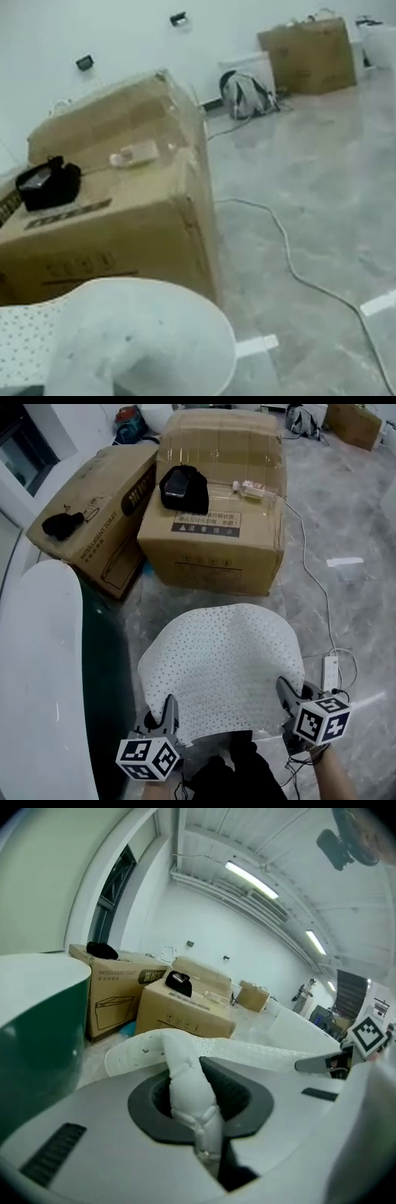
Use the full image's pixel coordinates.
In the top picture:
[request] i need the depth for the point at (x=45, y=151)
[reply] Roughly 81 cm
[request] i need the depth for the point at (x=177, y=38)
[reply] Roughly 294 cm
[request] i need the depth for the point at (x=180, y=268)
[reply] Roughly 54 cm
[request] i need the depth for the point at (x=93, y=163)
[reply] Roughly 77 cm
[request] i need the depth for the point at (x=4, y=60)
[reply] Roughly 234 cm
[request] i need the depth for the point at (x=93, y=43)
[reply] Roughly 266 cm
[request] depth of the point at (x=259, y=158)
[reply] Roughly 173 cm
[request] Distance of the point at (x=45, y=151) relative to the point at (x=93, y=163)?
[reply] Roughly 22 cm
